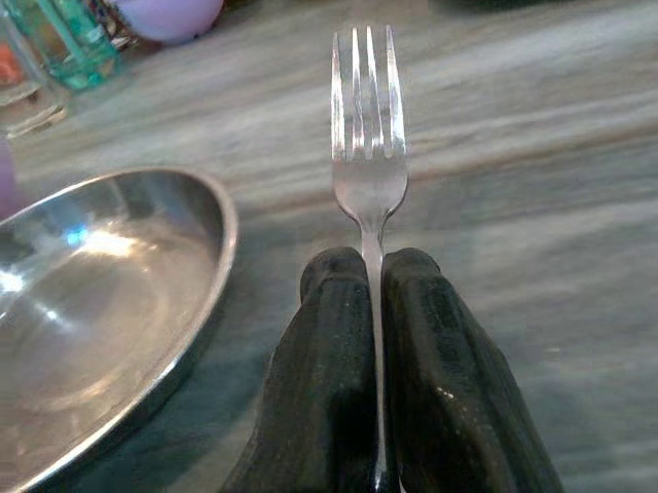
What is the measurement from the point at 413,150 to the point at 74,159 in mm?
255

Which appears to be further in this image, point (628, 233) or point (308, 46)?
point (308, 46)

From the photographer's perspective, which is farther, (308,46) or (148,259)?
(308,46)

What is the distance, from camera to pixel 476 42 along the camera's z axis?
0.277 meters

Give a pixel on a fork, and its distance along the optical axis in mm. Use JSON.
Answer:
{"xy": [370, 185], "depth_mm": 129}

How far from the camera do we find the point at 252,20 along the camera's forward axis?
472 millimetres

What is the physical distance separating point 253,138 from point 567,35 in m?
0.201

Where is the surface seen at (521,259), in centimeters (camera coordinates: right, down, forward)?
(6.6, 0.6, 14.1)

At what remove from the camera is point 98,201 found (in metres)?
0.196

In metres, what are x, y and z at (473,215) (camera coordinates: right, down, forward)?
(0.057, -0.010, 0.162)

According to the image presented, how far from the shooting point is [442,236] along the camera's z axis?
0.515ft

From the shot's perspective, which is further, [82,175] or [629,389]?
[82,175]

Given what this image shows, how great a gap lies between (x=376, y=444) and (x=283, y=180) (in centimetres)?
16.1

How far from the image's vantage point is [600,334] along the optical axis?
0.116m

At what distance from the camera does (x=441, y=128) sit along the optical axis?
212mm

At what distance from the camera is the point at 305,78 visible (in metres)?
0.308

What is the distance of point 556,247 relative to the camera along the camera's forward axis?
0.141 meters

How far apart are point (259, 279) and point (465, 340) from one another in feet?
0.362
